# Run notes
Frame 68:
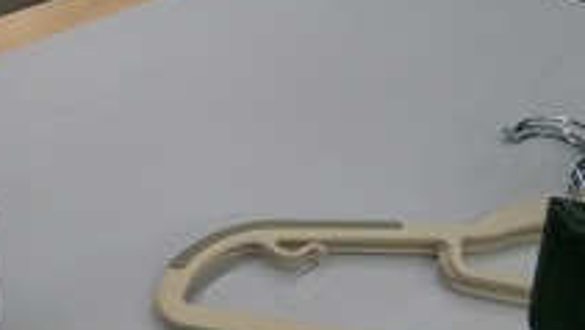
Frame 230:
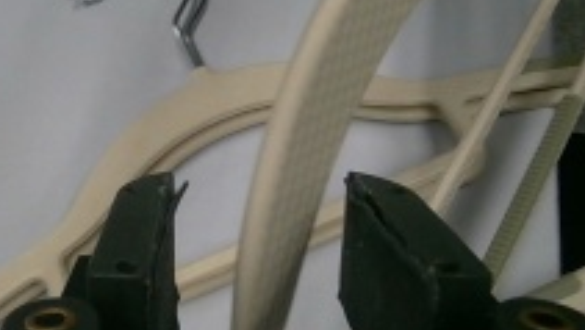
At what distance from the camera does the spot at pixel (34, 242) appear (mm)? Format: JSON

{"answer_mm": 200}

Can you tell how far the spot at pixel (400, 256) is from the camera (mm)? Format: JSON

{"answer_mm": 83}

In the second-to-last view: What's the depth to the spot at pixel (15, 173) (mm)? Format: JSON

{"answer_mm": 339}

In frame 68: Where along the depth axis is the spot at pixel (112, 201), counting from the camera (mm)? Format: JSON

{"answer_mm": 331}

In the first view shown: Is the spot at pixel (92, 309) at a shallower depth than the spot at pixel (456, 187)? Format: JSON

{"answer": true}

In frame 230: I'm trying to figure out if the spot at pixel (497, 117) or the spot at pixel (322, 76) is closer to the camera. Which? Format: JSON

{"answer": "spot at pixel (322, 76)"}

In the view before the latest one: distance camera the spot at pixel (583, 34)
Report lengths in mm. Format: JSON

{"answer_mm": 535}

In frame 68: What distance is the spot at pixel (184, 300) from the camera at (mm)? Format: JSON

{"answer_mm": 276}

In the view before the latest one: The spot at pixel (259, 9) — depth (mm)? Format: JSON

{"answer_mm": 527}

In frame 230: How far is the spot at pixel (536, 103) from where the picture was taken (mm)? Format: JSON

{"answer_mm": 234}

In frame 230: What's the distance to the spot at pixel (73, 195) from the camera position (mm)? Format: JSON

{"answer_mm": 210}

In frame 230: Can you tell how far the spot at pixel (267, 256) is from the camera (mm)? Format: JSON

{"answer_mm": 90}

